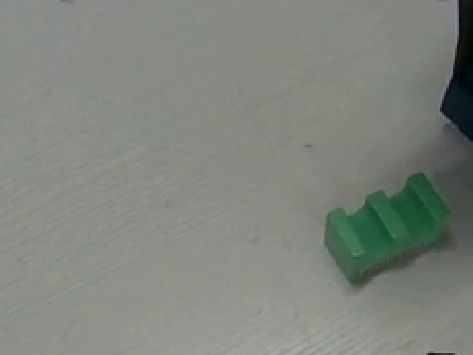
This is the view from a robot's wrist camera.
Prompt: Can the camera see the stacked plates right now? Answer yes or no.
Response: No

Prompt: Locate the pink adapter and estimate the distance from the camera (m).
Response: No pink adapter visible

